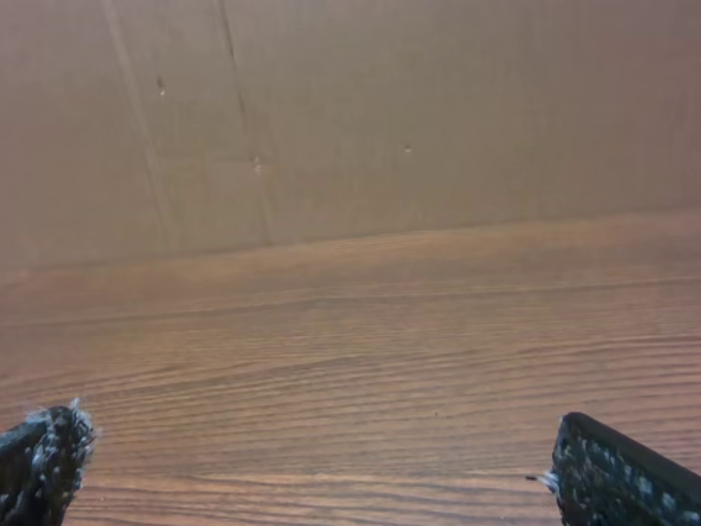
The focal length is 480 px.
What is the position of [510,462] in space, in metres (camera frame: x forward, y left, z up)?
(0.302, -0.100, -0.125)

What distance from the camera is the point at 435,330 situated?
0.434 metres

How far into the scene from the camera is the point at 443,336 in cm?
42.5

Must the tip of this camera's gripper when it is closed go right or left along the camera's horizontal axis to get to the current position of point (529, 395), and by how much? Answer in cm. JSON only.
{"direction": "right", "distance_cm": 13.5}

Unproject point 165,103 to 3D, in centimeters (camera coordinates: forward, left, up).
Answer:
(58.4, 23.4, 20.2)

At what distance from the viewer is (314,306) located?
1.636 ft

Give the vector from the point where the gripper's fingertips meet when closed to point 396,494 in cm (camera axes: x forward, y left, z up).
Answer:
(19.5, -3.3, -10.7)

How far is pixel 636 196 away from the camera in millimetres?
604

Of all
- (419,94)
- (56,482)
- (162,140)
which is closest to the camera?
(56,482)

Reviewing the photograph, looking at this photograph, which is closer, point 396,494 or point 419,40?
point 396,494

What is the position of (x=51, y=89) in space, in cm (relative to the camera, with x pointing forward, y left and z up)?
(58.3, 38.4, 22.2)

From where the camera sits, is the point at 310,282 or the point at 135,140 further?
the point at 135,140

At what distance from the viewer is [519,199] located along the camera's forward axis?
0.614m

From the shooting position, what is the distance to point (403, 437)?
0.328 meters

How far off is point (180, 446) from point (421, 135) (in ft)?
1.425

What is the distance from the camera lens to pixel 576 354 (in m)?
0.384

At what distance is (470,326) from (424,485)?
174 mm

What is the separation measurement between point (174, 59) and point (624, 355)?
1.847 ft

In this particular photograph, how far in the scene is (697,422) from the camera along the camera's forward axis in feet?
1.027

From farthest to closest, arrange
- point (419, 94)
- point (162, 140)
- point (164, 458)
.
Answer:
point (162, 140) > point (419, 94) > point (164, 458)

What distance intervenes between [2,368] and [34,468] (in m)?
0.499

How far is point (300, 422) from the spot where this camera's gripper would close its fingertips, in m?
0.273

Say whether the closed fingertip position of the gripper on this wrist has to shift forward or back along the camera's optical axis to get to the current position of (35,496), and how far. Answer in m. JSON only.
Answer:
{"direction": "back", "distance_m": 0.020}

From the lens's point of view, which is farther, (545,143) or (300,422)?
(545,143)

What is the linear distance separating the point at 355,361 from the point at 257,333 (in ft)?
0.371

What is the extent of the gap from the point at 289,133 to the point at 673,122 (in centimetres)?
45.2

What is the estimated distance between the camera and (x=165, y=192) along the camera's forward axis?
25.01 inches
